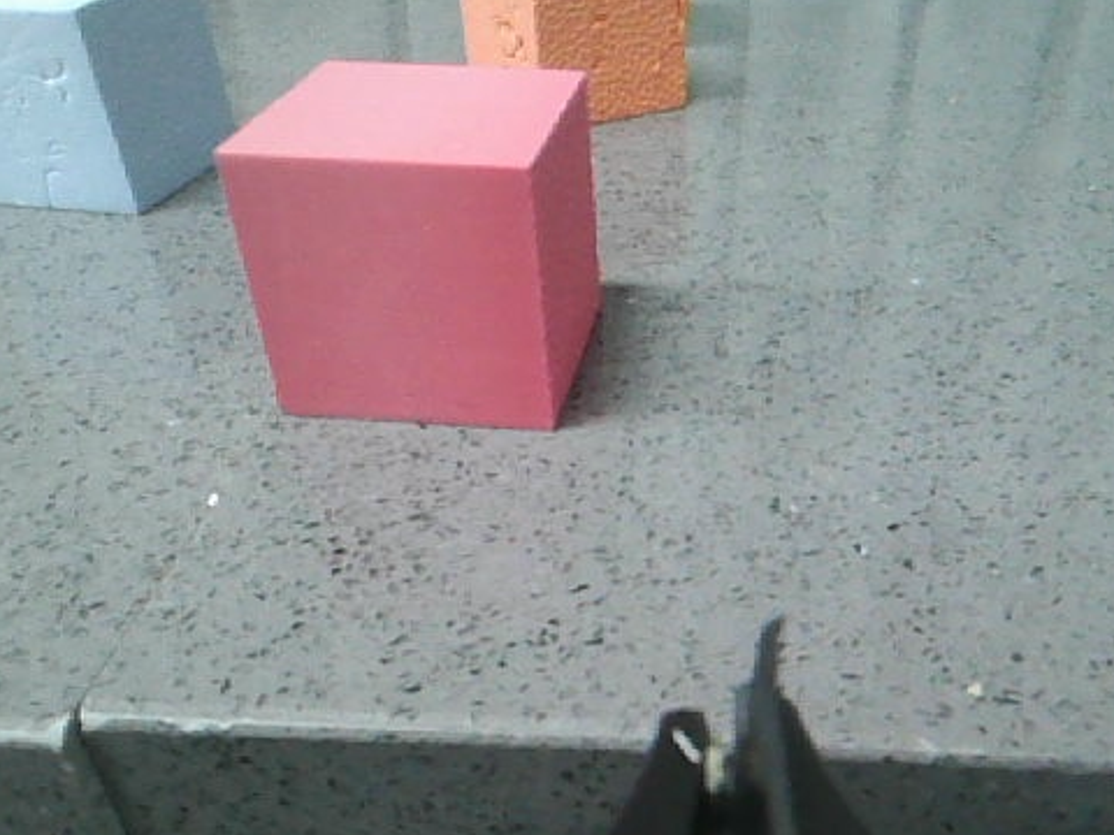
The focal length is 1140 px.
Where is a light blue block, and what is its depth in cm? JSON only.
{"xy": [100, 100], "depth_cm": 32.5}
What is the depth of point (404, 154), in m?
0.22
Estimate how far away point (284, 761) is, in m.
0.18
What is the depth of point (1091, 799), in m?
0.18
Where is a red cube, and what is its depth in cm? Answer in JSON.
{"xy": [409, 200], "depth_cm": 22.2}
